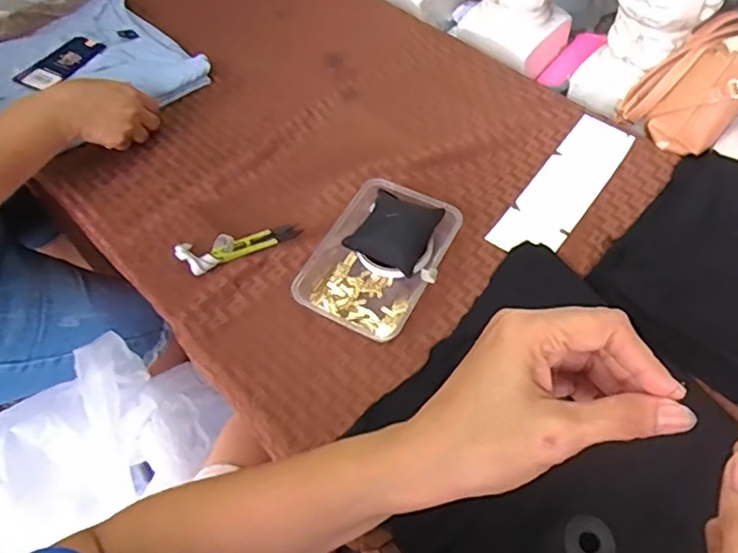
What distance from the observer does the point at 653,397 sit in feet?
0.882

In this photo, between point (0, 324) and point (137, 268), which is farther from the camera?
point (0, 324)

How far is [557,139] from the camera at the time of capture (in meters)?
0.707

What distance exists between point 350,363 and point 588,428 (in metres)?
0.353

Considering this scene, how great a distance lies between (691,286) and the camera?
1.897 ft

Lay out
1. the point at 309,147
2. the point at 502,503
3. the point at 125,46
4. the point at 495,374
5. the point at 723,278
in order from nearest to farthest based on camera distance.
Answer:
1. the point at 495,374
2. the point at 502,503
3. the point at 723,278
4. the point at 309,147
5. the point at 125,46

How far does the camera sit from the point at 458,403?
27.2 centimetres

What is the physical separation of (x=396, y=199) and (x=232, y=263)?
0.621ft

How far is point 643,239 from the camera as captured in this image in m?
0.620

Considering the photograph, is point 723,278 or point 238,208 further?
point 238,208

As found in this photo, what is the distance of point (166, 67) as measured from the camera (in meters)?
0.803

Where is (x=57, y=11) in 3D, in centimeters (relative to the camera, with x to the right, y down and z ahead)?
(-47.2, -40.4, 90.9)

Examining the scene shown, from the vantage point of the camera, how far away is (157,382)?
2.888 ft

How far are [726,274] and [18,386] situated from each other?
0.870m

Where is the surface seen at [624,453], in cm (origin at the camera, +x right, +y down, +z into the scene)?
(19.8, 13.7, 45.2)

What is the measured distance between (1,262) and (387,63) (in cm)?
57.7

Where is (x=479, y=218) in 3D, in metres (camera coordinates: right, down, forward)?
(0.126, -0.066, 0.658)

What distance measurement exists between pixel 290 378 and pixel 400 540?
180 mm

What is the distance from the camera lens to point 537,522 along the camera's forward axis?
18.50 inches

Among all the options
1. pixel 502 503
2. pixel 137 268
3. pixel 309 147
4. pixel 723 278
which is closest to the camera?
pixel 502 503

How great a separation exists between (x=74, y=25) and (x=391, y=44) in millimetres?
451

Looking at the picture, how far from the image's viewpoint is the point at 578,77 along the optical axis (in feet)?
2.608

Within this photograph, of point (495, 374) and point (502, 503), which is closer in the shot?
point (495, 374)
